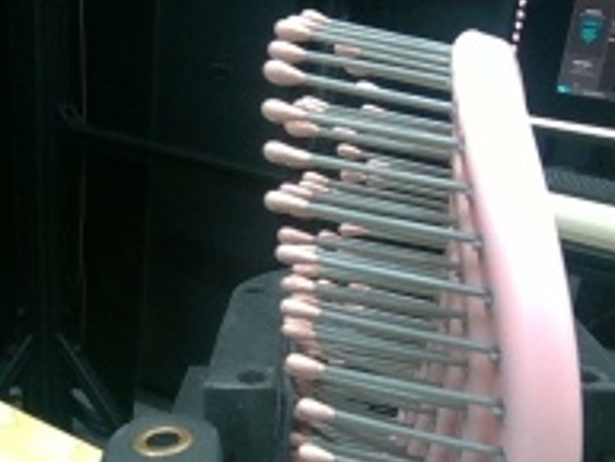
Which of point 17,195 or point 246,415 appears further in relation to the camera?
point 17,195

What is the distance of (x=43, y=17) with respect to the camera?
1.28 m

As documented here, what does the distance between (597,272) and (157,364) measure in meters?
1.08

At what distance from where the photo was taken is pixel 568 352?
66 mm

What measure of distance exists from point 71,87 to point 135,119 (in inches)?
5.51

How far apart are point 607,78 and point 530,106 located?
0.16m

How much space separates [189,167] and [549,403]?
3.785 ft

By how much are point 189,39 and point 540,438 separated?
4.882 ft

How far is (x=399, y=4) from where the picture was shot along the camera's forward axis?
1.77 meters

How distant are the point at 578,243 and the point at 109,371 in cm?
102.4

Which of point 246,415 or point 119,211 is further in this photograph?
point 119,211

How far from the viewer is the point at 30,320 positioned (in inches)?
57.40

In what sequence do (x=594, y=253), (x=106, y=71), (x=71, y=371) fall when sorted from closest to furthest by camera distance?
(x=594, y=253)
(x=106, y=71)
(x=71, y=371)

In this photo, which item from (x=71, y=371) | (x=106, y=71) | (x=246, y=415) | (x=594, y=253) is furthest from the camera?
(x=71, y=371)

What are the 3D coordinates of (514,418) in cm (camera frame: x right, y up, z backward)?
(2.0, -1.8, -6.6)

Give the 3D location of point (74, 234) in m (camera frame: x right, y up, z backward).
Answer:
(-0.476, -0.009, -1.440)

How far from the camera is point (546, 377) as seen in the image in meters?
0.07

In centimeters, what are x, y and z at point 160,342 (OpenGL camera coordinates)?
(-34.7, -26.7, -164.6)

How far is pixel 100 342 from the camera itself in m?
1.51

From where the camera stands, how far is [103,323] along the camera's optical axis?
149.0 centimetres

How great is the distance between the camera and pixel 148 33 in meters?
1.30

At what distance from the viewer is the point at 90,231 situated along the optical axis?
1438mm

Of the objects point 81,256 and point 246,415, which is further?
point 81,256
